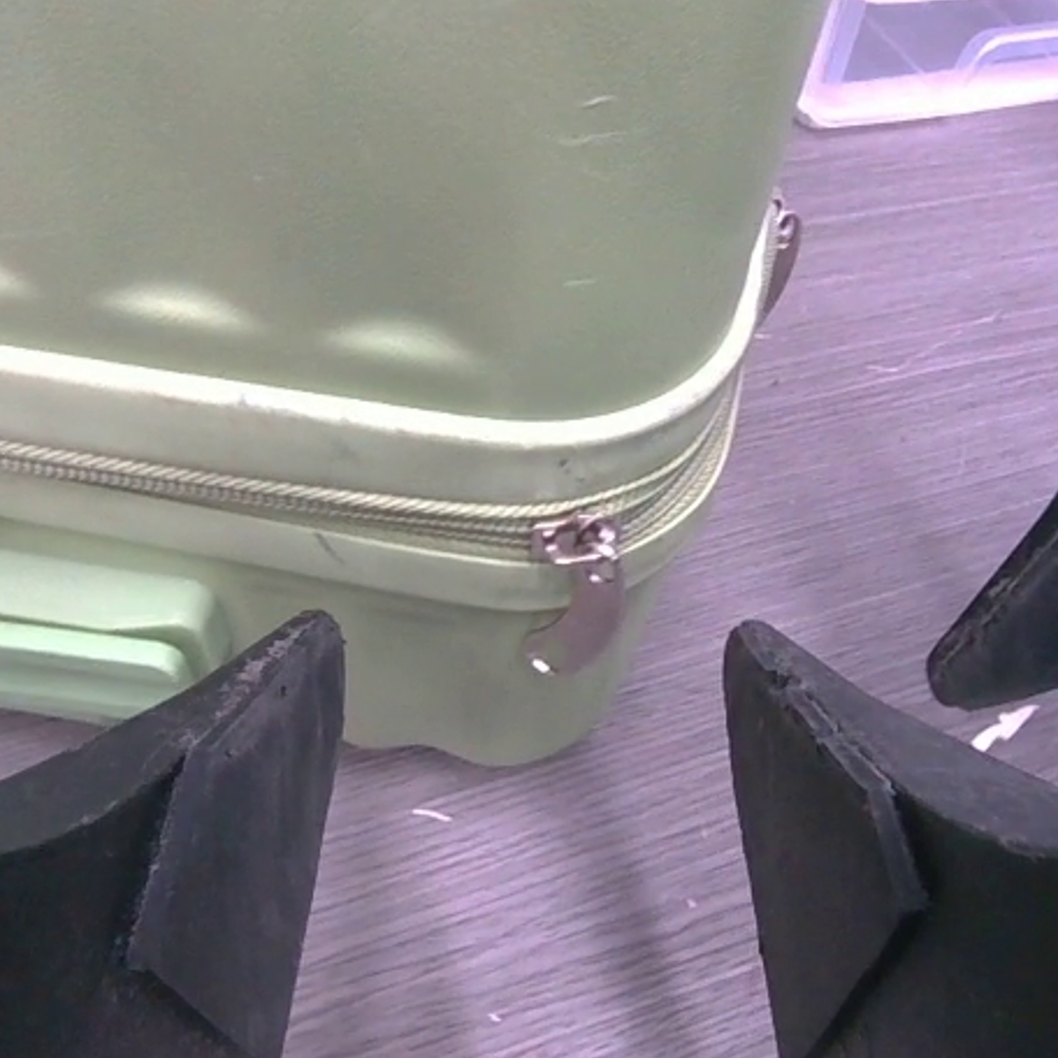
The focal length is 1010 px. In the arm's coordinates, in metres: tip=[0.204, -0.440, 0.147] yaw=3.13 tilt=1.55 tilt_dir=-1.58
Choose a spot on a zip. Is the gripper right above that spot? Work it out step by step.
Zip: at (581, 532)
Where the gripper would land: (465, 916)
Error right in the image ≈ 0.007 m
Error up in the image ≈ 0.019 m
Image right, in the arm's axes = (cos(yaw), sin(yaw)) = (cos(3.13), sin(3.13)) = (-1.000, 0.012)
Image up, in the arm's axes = (-sin(yaw), cos(yaw)) = (-0.012, -1.000)
Move = error right × image right + error up × image up = 0.007 × (-1.000, 0.012) + 0.019 × (-0.012, -1.000) = (-0.007, -0.019) m
New position = tip + move = (0.204, -0.440) + (-0.007, -0.019) = (0.197, -0.459) m
Length of the move = √((-0.007)² + (-0.019)²) = 0.02025 m
Lined up (within 0.02 m)? 0.02025 ≥ 0.02, so no
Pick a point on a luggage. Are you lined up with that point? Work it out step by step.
Luggage: at (163, 300)
Where the gripper would land: (465, 916)
Error right in the image ≈ -0.054 m
Error up in the image ≈ 0.027 m
Image right, in the arm's axes = (cos(yaw), sin(yaw)) = (cos(3.13), sin(3.13)) = (-1.000, 0.012)
Image up, in the arm's axes = (-sin(yaw), cos(yaw)) = (-0.012, -1.000)
Move = error right × image right + error up × image up = -0.054 × (-1.000, 0.012) + 0.027 × (-0.012, -1.000) = (0.054, -0.028) m
New position = tip + move = (0.204, -0.440) + (0.054, -0.028) = (0.258, -0.468) m
Length of the move = √(0.054² + (-0.028)²) = 0.061 m
Lined up (within 0.02 m)? 0.061 ≥ 0.02, so no
